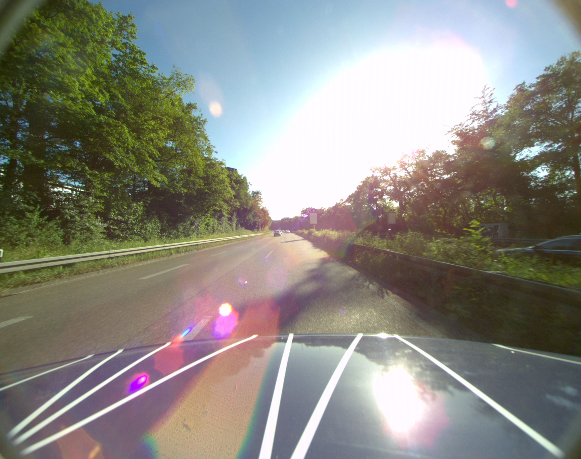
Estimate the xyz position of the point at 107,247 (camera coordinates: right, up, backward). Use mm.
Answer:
(-11887, -983, -13146)

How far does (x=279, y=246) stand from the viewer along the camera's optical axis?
67.5 feet

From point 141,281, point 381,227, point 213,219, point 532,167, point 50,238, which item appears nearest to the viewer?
point 141,281

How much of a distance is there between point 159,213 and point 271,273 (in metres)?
16.4

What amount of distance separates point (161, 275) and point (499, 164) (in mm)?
26696

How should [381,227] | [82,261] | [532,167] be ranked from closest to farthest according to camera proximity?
[82,261]
[532,167]
[381,227]

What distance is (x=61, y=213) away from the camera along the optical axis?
423 inches

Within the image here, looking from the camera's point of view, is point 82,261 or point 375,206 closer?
point 82,261

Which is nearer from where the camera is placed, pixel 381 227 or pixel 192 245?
pixel 192 245

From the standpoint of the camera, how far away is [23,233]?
29.4ft

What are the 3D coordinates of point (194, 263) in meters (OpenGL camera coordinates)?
(-5.19, -1.71, -10.94)

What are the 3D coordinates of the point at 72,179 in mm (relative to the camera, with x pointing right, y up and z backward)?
(-15174, 3642, -14144)

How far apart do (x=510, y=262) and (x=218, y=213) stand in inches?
1380

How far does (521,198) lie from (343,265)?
2305cm

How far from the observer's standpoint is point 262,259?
37.8ft

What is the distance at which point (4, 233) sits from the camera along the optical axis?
8310 millimetres

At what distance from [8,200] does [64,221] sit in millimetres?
3889

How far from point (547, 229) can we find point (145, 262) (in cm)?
2917

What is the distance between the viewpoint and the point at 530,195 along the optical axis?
58.5 feet

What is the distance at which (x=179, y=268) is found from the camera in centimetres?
962

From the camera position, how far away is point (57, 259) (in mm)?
8267

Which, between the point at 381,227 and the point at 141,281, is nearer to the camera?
the point at 141,281

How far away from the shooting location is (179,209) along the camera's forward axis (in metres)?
21.8
